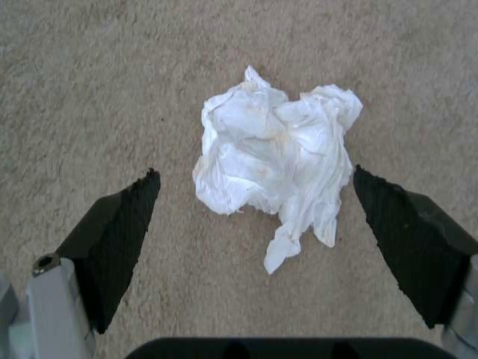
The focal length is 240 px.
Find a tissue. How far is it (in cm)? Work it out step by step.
Location: (274, 159)
Edges: (200, 156), (341, 188)
Span in pixels = √((341 − 200)² + (188 − 156)²) = 145 px
Actual span ≈ 9.5 cm
Distance = focal length × actual span ÷ span in pixels = 240 × 9.5 ÷ 145 = 15.7 cm
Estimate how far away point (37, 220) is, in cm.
17.9
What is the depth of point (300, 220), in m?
0.158
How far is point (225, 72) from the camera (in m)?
0.197
